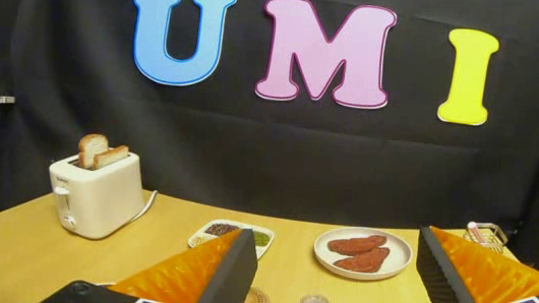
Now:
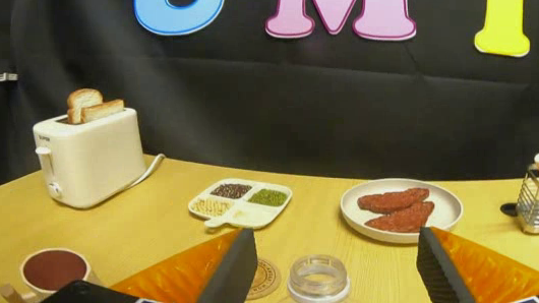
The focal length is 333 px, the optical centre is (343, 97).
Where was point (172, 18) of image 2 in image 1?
[170, 69]
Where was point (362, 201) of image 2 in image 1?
[331, 245]
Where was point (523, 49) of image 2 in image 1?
[480, 119]
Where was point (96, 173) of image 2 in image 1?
[107, 211]
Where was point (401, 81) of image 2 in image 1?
[370, 143]
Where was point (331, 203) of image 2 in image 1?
[305, 245]
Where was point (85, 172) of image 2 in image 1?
[99, 210]
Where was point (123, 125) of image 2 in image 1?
[129, 170]
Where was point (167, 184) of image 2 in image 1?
[165, 219]
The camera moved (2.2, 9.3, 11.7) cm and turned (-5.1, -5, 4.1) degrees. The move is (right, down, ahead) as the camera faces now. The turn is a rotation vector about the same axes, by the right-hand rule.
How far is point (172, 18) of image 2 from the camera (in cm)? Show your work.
In image 1: (170, 69)
Lens distortion: too large to triangulate
Estimated depth: about 73.7 cm
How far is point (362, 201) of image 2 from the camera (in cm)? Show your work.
In image 1: (331, 245)
Lens distortion: too large to triangulate
Estimated depth: about 52.7 cm
